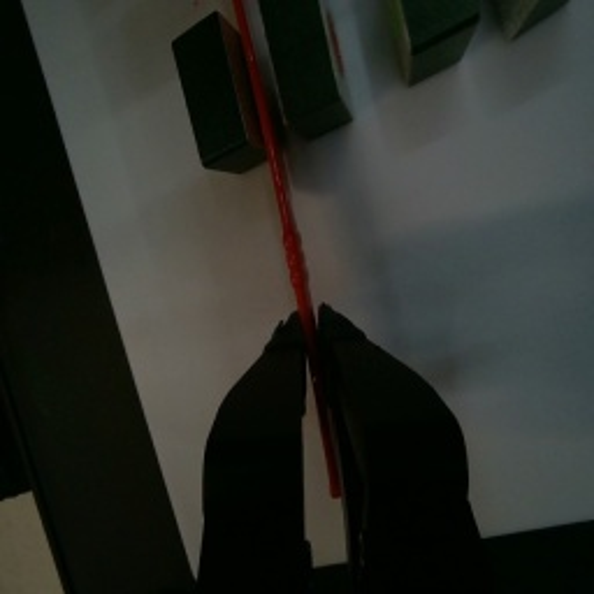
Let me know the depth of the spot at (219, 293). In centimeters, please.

18.7 centimeters

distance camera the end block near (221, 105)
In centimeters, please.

13.2 centimeters

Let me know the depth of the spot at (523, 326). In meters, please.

0.154 meters

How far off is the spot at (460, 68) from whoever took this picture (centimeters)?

14.8 centimeters

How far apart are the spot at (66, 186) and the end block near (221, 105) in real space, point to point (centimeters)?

12.5 centimeters

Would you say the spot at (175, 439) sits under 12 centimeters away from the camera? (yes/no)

No

